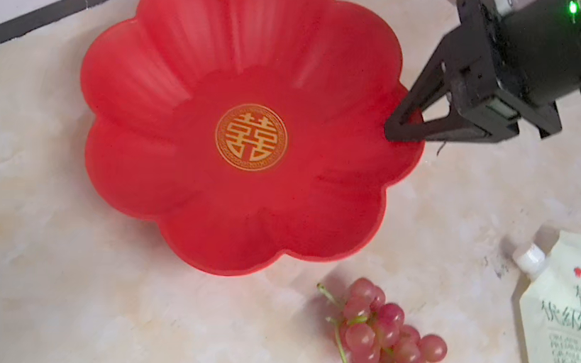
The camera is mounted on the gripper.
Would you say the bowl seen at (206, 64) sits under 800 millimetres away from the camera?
Yep.
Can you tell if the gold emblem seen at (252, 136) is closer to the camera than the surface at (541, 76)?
Nope.
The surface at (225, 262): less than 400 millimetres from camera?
Yep.
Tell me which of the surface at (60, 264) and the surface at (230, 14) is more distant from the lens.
surface at (230, 14)
